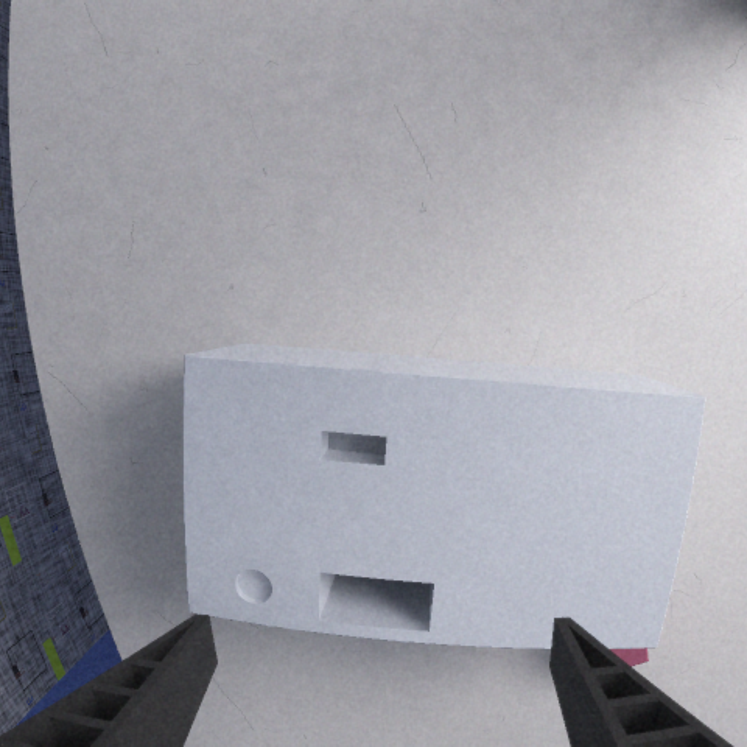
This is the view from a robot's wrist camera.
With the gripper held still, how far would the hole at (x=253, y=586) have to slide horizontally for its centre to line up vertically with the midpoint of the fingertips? around 5.8 centimeters
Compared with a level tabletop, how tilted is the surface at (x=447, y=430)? around 0°
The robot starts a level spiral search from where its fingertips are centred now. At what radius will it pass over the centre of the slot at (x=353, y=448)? around 3.3 centimeters
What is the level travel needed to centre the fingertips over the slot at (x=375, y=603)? around 2.9 centimeters
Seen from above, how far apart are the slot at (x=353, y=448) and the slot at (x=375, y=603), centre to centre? around 5.8 centimeters
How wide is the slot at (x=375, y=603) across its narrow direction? around 2.0 centimeters
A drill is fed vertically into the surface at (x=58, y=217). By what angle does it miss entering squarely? around 0°
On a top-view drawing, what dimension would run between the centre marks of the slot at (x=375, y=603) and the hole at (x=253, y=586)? around 4.5 centimeters
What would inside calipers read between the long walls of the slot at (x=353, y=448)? around 1.0 centimeters
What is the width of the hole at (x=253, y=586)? around 1.4 centimeters
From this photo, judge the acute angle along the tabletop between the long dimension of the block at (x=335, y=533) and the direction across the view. around 4°
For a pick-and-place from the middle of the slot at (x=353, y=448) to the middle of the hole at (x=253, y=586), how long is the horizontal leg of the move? around 6.6 centimeters
